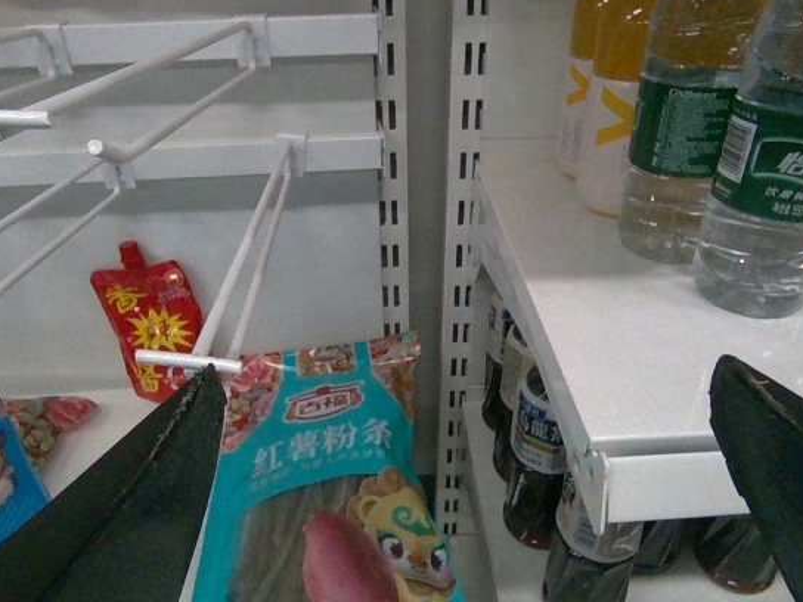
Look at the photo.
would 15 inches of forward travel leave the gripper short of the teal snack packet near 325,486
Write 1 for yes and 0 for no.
0
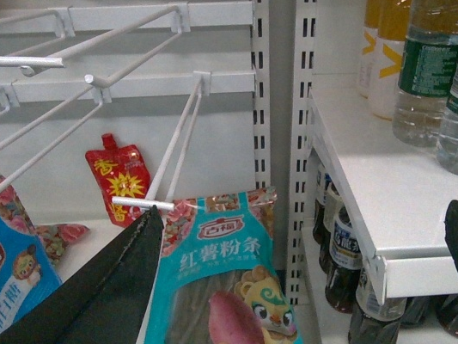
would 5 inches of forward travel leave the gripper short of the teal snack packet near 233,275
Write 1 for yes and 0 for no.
1
